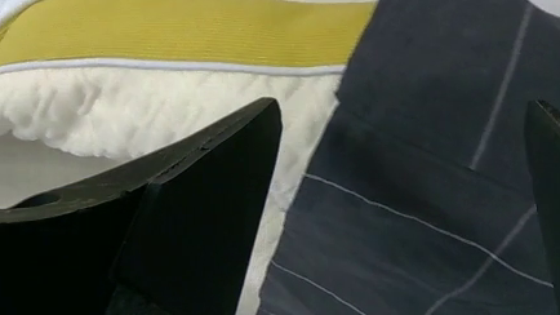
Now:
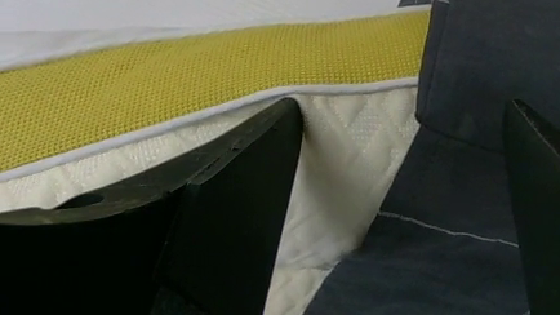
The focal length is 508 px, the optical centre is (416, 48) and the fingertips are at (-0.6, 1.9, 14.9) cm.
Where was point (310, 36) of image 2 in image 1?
[283, 14]
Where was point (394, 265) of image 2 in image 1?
[327, 223]
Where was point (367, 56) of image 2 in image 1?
[320, 40]
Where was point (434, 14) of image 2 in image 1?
[379, 6]
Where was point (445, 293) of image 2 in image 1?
[377, 258]
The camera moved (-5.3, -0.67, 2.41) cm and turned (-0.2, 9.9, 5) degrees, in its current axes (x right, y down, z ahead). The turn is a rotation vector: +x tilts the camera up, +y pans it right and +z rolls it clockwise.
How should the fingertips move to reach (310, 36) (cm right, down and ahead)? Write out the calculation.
Match in image 1: (283, 14)
Lens distortion: small
With the camera's turn undone = (283, 14) rotated by (0.2, -9.9, -5) degrees = (181, 26)
Disparity in x = 181 − 310 = -129 px
Pixels from centre = 181 − 416 = -235 px
Depth = (focal length × move right − pixels from centre × move ahead) / disparity = (508 × (-5.3) − (-235) × 2.41) / (-129) = (-2692.4 − (-566.35)) / (-129) = -2126.05 / (-129) = 16.5 cm
Right of the camera = (x − centre x) × depth / focal length = (310 − 416) × 16.5 / 508 = -3.4 cm
Down from the camera = (y − centre y) × depth / focal length = (36 − 48) × 16.5 / 508 = -0.4 cm
Offset = (right, down, depth) − fingertips = (-3.4, -0.4, 16.5) − (-0.6, 1.9, 14.9) = (-2.8, -2.3, 1.6) cm
Between the fingers? no
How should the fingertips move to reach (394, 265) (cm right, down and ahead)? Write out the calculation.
Match in image 1: (327, 223)
Lens distortion: small
With the camera's turn undone = (327, 223) rotated by (0.2, -9.9, -5) degrees = (250, 240)
Disparity in x = 250 − 394 = -144 px
Pixels from centre = 250 − 416 = -166 px
Depth = (focal length × move right − pixels from centre × move ahead) / disparity = (508 × (-5.3) − (-166) × 2.41) / (-144) = (-2692.4 − (-400.06)) / (-144) = -2292.34 / (-144) = 15.9 cm
Right of the camera = (x − centre x) × depth / focal length = (394 − 416) × 15.9 / 508 = -0.7 cm
Down from the camera = (y − centre y) × depth / focal length = (265 − 48) × 15.9 / 508 = 6.8 cm
Offset = (right, down, depth) − fingertips = (-0.7, 6.8, 15.9) − (-0.6, 1.9, 14.9) = (-0.1, 4.9, 1.0) cm
Between the fingers? no
